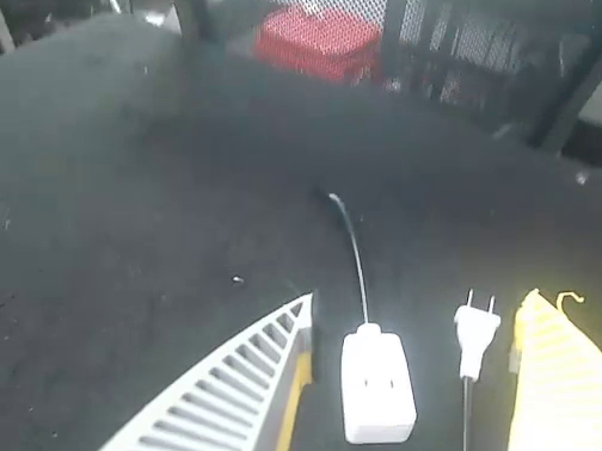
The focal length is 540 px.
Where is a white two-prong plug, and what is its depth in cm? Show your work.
Pixel: (475, 325)
Edges: (457, 329), (490, 342)
Size in the image = √((490 - 457)² + (342 - 329)²) = 35 px
Actual size ≈ 1.9 cm
Depth = focal length × actual size / size in the image = 540 × 1.9 / 35 = 29.3 cm
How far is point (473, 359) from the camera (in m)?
0.287
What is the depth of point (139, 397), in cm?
25.2
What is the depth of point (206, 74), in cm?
48.7
